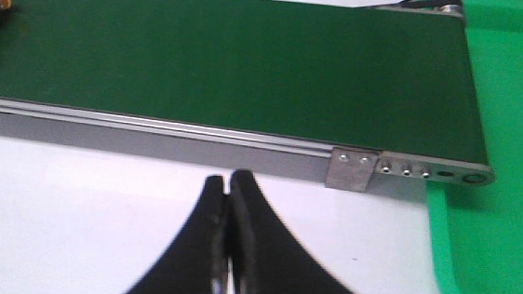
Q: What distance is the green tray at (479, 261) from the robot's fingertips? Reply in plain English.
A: Measured from the fingertips, the green tray at (479, 261) is 30.7cm away.
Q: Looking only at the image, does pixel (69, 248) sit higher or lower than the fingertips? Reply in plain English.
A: Pixel (69, 248) is lower in the image.
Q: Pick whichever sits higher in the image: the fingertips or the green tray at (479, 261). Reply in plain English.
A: In the image, the fingertips appear higher than the green tray at (479, 261).
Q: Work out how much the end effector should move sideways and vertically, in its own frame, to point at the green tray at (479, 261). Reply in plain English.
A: Aligning the claw with the green tray at (479, 261) in the end effector's frame takes 18.6cm to the right and 17.3cm down.
